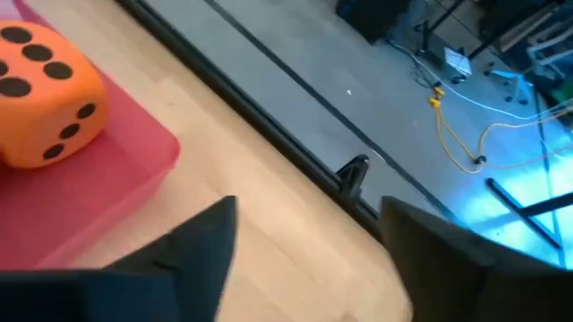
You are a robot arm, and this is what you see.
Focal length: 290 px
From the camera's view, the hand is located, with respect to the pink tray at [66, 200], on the right.
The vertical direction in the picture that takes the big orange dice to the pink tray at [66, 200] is down.
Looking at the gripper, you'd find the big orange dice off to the left in this shot.
